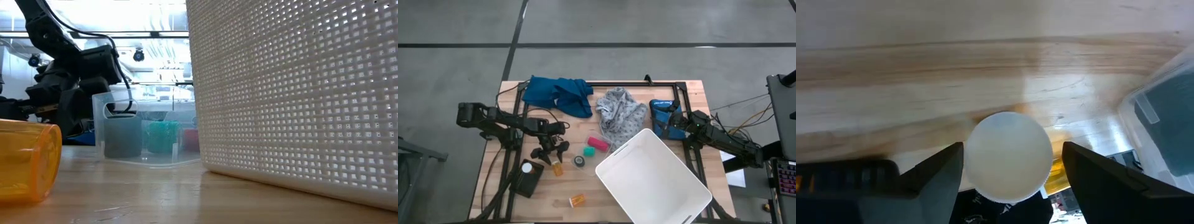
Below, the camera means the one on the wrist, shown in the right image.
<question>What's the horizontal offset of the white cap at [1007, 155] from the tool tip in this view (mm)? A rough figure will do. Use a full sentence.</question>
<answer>Taken left-right from the claw, the white cap at [1007, 155] is located 4 mm left.</answer>
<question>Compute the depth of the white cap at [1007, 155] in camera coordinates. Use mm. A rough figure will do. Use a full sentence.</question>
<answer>The white cap at [1007, 155] is at a depth of 104 mm.</answer>
